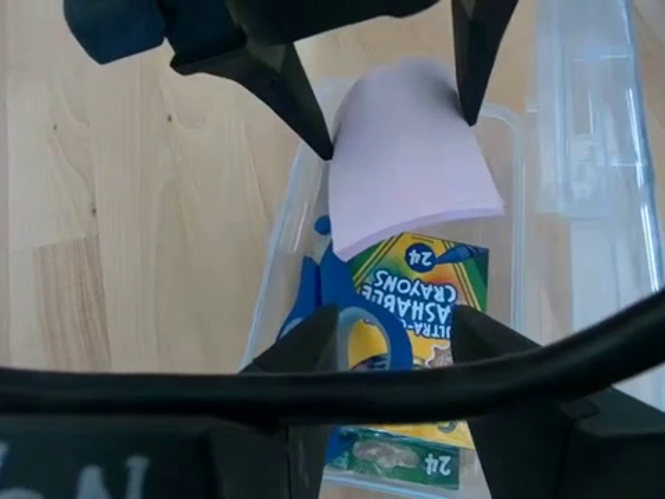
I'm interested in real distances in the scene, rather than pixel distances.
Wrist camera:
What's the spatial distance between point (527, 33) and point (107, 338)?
~36.3 cm.
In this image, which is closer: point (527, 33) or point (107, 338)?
Point (107, 338).
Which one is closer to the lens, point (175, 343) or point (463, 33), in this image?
Point (463, 33).
